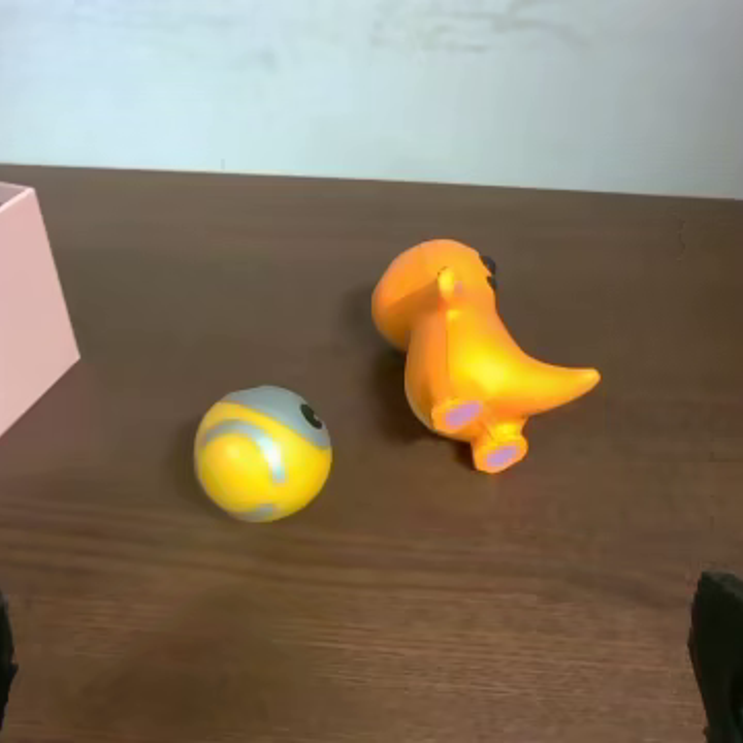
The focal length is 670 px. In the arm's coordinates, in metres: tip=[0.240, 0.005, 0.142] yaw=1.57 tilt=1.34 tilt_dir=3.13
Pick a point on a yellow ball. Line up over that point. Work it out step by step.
Yellow ball: at (263, 455)
Spot straight below the gripper: below the image
Error right in the image ≈ -0.026 m
Error up in the image ≈ 0.143 m
Image right, in the arm's axes = (cos(yaw), sin(yaw)) = (cos(1.57), sin(1.57)) = (0.001, 1.000)
Image up, in the arm's axes = (-sin(yaw), cos(yaw)) = (-1.000, 0.001)
Move = error right × image right + error up × image up = -0.026 × (0.001, 1.000) + 0.143 × (-1.000, 0.001) = (-0.143, -0.026) m
Target = tip + move = (0.240, 0.005) + (-0.143, -0.026) = (0.097, -0.021) m
Length of the move = √((-0.143)² + (-0.026)²) = 0.145 m
Lined up to begin with (within 0.02 m)? 0.145 ≥ 0.02, so no
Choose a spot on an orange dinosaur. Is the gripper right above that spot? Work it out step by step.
Orange dinosaur: at (473, 362)
Spot straight below the gripper: below the image
Error right in the image ≈ 0.067 m
Error up in the image ≈ 0.192 m
Image right, in the arm's axes = (cos(yaw), sin(yaw)) = (cos(1.57), sin(1.57)) = (0.001, 1.000)
Image up, in the arm's axes = (-sin(yaw), cos(yaw)) = (-1.000, 0.001)
Move = error right × image right + error up × image up = 0.067 × (0.001, 1.000) + 0.192 × (-1.000, 0.001) = (-0.192, 0.067) m
Target = tip + move = (0.240, 0.005) + (-0.192, 0.067) = (0.048, 0.072) m
Length of the move = √((-0.192)² + 0.067²) = 0.203 m
Lined up (within 0.02 m)? 0.203 ≥ 0.02, so no
